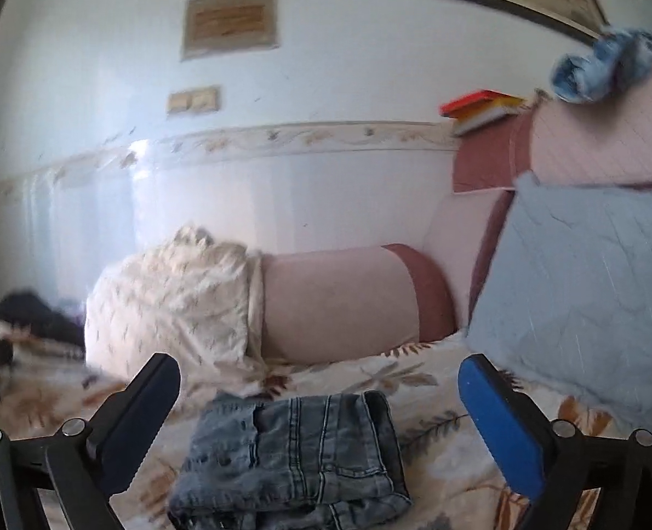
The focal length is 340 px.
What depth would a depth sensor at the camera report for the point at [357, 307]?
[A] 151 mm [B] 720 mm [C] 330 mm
[B] 720 mm
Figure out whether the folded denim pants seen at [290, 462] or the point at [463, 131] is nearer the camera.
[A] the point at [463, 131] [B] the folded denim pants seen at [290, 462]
[B] the folded denim pants seen at [290, 462]
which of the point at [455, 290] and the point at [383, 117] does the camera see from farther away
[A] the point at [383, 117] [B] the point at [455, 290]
[A] the point at [383, 117]
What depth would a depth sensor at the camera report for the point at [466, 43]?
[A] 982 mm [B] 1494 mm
[A] 982 mm
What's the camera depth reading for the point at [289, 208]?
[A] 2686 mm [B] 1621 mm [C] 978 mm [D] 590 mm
[C] 978 mm
